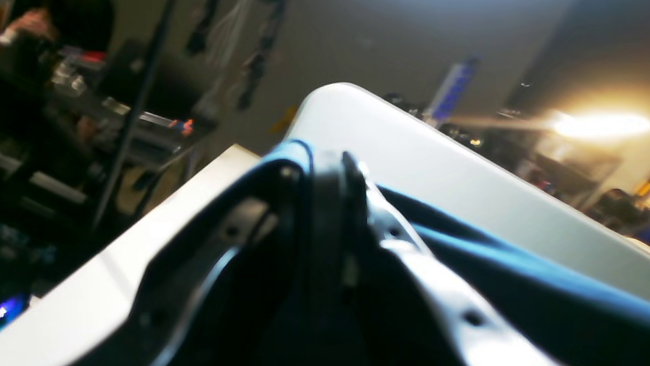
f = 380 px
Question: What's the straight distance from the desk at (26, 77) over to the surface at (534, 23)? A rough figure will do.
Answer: 3.2 metres

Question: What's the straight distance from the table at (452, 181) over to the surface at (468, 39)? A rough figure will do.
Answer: 2.6 metres

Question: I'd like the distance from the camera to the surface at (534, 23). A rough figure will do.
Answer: 2.9 metres

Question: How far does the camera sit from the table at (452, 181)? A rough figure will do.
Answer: 0.7 metres

